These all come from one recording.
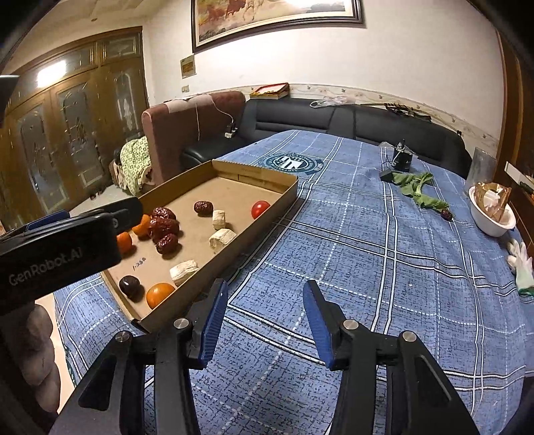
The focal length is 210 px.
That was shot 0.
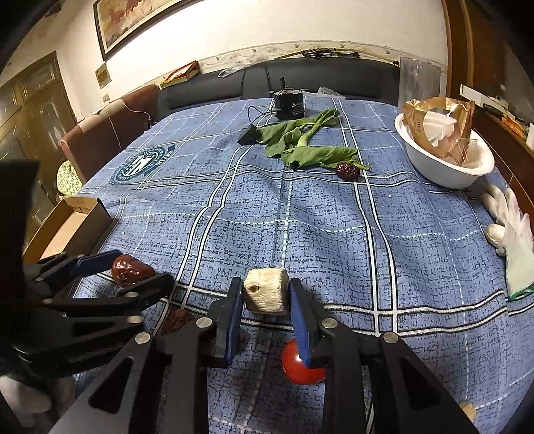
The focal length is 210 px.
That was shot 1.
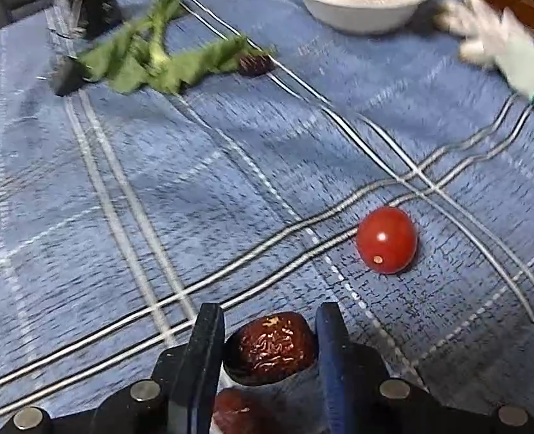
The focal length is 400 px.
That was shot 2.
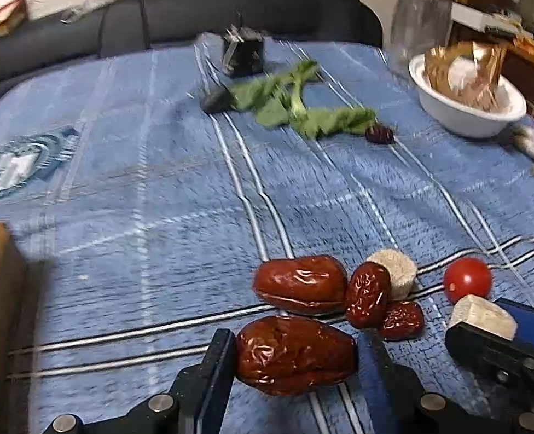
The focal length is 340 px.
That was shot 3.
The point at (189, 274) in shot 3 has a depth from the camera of 18.7 cm.
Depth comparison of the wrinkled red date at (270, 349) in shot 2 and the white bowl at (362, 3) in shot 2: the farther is the white bowl.
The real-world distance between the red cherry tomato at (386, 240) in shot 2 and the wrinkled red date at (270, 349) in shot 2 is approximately 8.7 cm.
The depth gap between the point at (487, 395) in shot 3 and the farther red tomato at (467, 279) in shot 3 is 3.2 cm.
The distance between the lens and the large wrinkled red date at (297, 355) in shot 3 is 10.2 cm.
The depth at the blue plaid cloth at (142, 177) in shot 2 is 22.9 cm.
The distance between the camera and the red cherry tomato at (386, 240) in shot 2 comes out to 17.1 cm.
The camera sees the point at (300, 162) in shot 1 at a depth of 22.3 cm.
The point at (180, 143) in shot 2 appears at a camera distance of 24.5 cm.
